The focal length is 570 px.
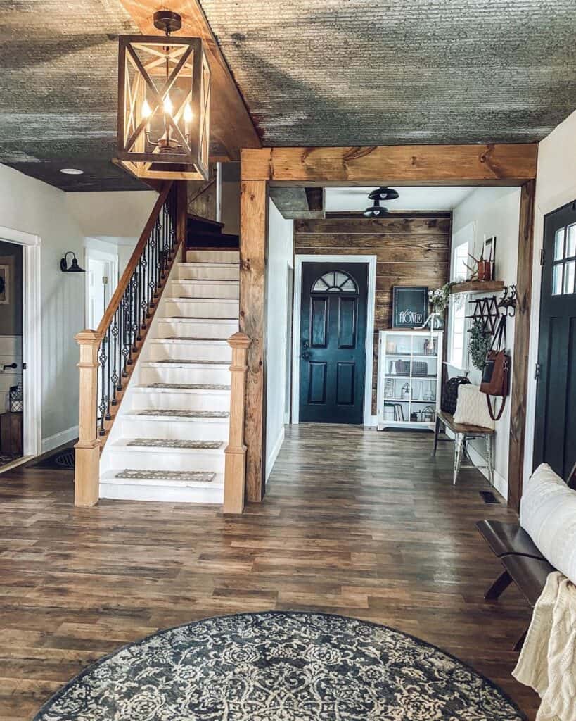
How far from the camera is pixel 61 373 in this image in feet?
19.2

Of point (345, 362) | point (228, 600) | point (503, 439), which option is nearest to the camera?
point (228, 600)

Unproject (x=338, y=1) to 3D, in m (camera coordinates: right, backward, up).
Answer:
(0.19, -2.14, 1.36)

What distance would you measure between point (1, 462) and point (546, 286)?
4.71 metres

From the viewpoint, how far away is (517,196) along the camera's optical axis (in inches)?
172

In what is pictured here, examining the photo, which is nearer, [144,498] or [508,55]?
[508,55]

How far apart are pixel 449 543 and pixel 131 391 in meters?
2.74

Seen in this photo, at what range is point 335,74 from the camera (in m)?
2.80

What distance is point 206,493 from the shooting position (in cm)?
409

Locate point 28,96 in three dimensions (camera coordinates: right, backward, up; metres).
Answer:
(-1.47, -3.20, 1.49)

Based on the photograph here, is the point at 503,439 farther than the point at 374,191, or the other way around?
the point at 374,191

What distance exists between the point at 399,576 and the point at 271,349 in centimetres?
236

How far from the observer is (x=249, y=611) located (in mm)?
2588

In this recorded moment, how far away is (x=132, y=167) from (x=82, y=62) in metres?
0.91

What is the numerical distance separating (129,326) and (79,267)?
159 cm

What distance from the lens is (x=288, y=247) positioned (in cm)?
627

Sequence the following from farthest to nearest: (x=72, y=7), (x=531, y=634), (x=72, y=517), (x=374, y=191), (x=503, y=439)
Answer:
(x=374, y=191) → (x=503, y=439) → (x=72, y=517) → (x=72, y=7) → (x=531, y=634)

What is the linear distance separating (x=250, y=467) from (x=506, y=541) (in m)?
2.12

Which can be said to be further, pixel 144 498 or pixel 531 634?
pixel 144 498

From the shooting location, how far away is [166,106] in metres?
1.96

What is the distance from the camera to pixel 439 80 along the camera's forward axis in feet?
9.39

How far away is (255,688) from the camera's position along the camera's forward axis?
2057 mm

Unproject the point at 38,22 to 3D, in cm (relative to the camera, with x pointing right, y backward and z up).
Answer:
(-104, -235, 140)
